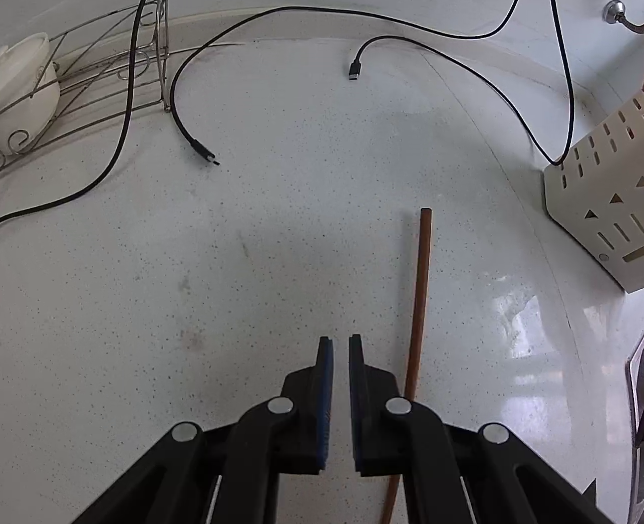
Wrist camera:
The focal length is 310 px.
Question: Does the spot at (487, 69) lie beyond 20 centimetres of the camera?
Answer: yep

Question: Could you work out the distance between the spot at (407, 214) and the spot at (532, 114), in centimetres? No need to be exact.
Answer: 32 centimetres

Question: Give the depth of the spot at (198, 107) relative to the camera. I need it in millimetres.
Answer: 212 millimetres

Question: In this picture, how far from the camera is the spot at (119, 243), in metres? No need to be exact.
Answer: 0.16 metres

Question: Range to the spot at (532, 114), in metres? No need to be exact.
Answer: 0.33 metres

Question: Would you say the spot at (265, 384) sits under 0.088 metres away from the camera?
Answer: nope

